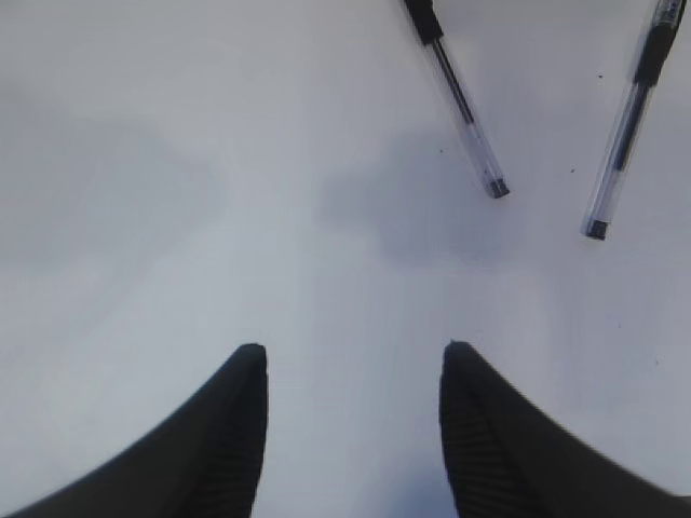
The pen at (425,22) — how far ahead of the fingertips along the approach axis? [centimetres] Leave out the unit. 17.9
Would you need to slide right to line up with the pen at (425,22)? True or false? True.
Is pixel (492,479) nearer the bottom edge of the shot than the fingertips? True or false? True.
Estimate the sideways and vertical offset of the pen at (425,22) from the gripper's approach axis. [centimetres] 3.5 right, 7.9 up
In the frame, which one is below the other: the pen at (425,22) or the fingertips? The fingertips.
